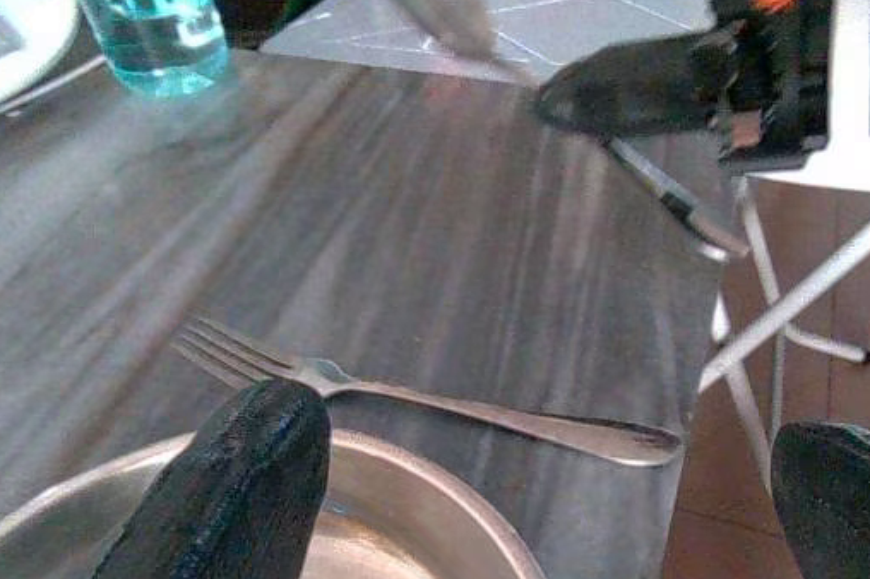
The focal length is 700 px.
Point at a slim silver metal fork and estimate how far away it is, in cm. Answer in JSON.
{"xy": [226, 353], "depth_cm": 25.6}
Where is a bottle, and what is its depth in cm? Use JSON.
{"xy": [158, 28], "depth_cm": 38.1}
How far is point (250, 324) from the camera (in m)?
0.267
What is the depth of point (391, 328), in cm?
26.5
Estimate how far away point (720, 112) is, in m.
0.227
